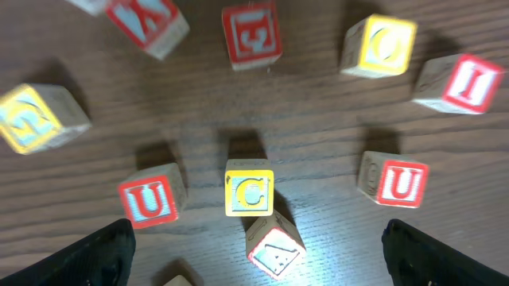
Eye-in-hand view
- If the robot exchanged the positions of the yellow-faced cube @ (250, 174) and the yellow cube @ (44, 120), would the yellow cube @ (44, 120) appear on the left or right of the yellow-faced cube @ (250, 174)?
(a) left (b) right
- (b)
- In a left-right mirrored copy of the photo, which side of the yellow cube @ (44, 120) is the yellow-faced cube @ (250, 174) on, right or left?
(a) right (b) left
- (b)
